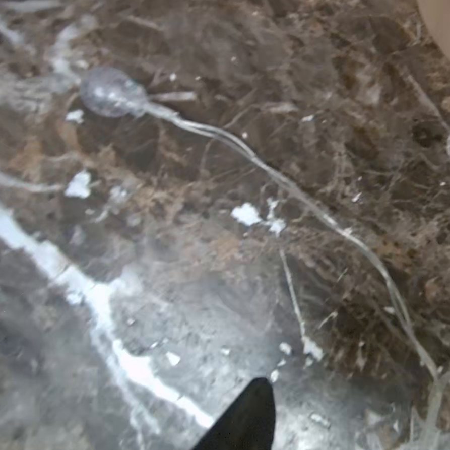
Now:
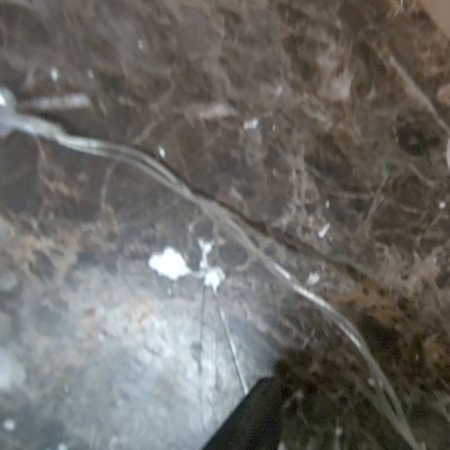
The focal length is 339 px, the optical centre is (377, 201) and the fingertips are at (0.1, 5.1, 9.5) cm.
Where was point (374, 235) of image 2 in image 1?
[392, 203]
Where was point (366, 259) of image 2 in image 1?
[386, 219]
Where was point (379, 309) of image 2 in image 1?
[394, 256]
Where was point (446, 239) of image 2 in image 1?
[445, 208]
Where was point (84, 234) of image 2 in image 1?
[188, 189]
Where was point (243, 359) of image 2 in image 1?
[295, 286]
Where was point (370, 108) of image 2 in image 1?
[392, 110]
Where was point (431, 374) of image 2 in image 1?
[430, 307]
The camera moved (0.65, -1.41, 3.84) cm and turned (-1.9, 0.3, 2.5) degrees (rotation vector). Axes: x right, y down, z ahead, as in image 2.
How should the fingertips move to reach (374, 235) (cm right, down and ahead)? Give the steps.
Match in image 1: (392, 203)
Lens distortion: small
Corrected for the turn = (392, 203) rotated by (1.9, -0.3, -2.5) degrees = (390, 191)
Parallax in y = 191 − 235 = -44 px
Pixels from centre = 191 − 201 = -10 px
Depth = (focal length × move down − pixels from centre × move ahead) ÷ parallax = (339 × (-1.41) − (-10) × 3.84) ÷ (-44) = (-477.99 − (-38.4)) ÷ (-44) = -439.59 ÷ (-44) = 10.0 cm
Right of the camera = (x − centre x) × depth ÷ focal length = (374 − 377) × 10.0 ÷ 339 = -0.1 cm
Down from the camera = (y − centre y) × depth ÷ focal length = (235 − 201) × 10.0 ÷ 339 = 1.0 cm
From the fingertips = (right, down, depth) − fingertips = (-0.1, 1.0, 10.0) − (0.1, 5.1, 9.5) = (-0.2, -4.1, 0.5) cm
Between the fingers? no
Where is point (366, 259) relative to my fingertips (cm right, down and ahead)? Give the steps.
Match in image 1: (386, 219)
Lens distortion: small
Corrected for the turn = (386, 219) rotated by (1.9, -0.3, -2.5) degrees = (385, 207)
Parallax in y = 207 − 259 = -52 px
Pixels from centre = 207 − 201 = 6 px
Depth = (focal length × move down − pixels from centre × move ahead) ÷ parallax = (339 × (-1.41) − 6 × 3.84) ÷ (-52) = (-477.99 − 23.04) ÷ (-52) = -501.03 ÷ (-52) = 9.6 cm
Right of the camera = (x − centre x) × depth ÷ focal length = (366 − 377) × 9.6 ÷ 339 = -0.3 cm
Down from the camera = (y − centre y) × depth ÷ focal length = (259 − 201) × 9.6 ÷ 339 = 1.6 cm
From the fingertips = (right, down, depth) − fingertips = (-0.3, 1.6, 9.6) − (0.1, 5.1, 9.5) = (-0.4, -3.5, 0.1) cm
Between the fingers? no
